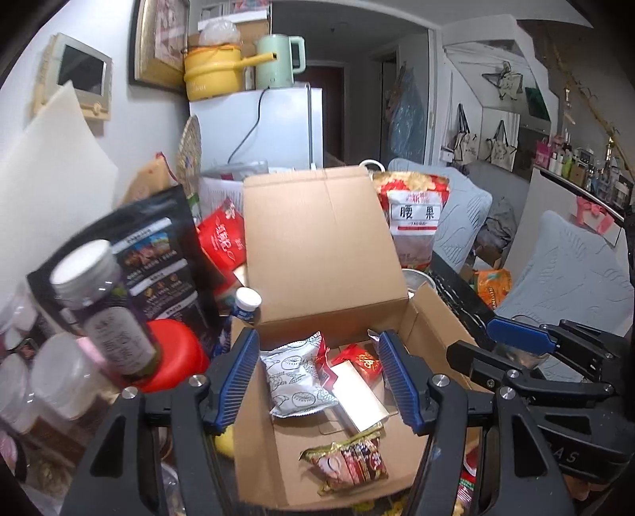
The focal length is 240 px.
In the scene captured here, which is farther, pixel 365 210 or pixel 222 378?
pixel 365 210

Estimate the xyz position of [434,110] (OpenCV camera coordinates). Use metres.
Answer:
(0.918, -1.232, 1.438)

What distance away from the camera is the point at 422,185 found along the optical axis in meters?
0.438

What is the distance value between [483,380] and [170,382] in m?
0.241

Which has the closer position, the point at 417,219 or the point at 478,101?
the point at 417,219

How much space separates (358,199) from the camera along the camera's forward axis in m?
0.401

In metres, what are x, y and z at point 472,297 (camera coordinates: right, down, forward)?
(0.359, 0.066, 0.474)

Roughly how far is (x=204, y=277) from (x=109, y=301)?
178 millimetres

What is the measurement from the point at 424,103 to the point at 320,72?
84.47 inches

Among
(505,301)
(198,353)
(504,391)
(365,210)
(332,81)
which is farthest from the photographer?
(332,81)

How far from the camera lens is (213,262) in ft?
1.008

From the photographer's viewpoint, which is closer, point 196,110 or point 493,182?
point 196,110

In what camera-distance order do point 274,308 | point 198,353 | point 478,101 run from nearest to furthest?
1. point 198,353
2. point 274,308
3. point 478,101

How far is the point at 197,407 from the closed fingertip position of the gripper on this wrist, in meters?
0.079

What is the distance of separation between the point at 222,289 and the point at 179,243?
95mm

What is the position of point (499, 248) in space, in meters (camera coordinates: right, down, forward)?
(1.474, -0.164, 1.560)

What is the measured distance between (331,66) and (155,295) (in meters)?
3.876

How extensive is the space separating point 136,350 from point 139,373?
2.7 centimetres

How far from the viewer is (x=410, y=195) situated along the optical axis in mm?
436

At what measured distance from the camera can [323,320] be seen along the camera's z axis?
1.106 ft

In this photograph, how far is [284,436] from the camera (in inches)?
10.22

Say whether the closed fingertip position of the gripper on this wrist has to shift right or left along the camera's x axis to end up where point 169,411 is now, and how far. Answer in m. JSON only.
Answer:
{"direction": "left", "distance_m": 0.050}

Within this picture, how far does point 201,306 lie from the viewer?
308 mm

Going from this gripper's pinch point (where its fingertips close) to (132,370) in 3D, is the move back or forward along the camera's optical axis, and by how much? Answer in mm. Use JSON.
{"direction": "forward", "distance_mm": 19}

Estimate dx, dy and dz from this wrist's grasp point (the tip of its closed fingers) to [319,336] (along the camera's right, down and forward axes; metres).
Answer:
(0.004, 0.051, 0.171)

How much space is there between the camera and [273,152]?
856 mm

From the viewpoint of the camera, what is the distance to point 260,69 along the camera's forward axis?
681mm
